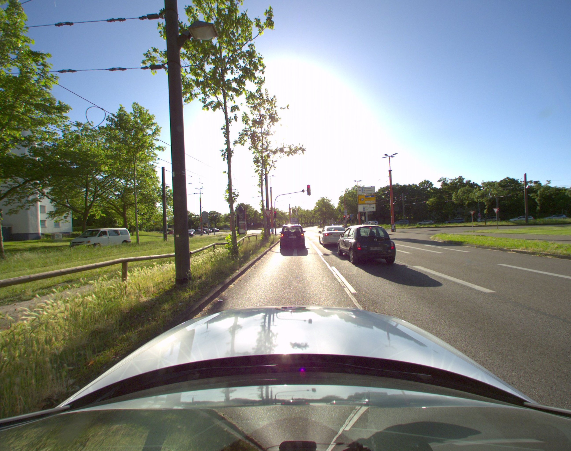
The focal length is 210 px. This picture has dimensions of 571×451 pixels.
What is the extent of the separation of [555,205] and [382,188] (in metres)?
42.6

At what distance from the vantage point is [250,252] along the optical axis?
995 cm

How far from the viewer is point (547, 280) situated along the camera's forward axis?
542 centimetres

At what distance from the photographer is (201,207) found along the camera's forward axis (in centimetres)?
5777

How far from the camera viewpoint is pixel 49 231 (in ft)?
138

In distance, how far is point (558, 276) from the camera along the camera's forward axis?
5758 mm

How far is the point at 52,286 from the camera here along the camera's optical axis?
574 centimetres

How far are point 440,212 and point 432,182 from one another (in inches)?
426

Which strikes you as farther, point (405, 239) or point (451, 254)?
point (405, 239)

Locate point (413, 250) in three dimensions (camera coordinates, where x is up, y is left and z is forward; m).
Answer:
(-1.43, -6.84, 11.75)

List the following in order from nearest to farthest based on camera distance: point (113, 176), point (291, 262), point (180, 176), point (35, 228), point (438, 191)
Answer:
point (180, 176) < point (291, 262) < point (113, 176) < point (35, 228) < point (438, 191)

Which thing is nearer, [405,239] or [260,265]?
[260,265]

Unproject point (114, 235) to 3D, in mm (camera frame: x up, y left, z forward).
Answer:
(-1072, 16699, 20419)

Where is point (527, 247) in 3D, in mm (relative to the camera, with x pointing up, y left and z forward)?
(-1080, -11106, 9961)

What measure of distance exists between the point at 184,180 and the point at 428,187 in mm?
81732

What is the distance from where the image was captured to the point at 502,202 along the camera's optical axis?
56417mm

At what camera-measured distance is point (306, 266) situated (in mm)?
7940

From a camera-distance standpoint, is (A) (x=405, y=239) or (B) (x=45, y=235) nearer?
(A) (x=405, y=239)

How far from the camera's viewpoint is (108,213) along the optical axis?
42829 mm

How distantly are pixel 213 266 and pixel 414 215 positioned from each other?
7842cm

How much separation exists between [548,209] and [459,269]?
79.9 metres

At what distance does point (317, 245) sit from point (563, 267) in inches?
445

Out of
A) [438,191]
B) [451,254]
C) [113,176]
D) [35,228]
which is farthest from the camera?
[438,191]
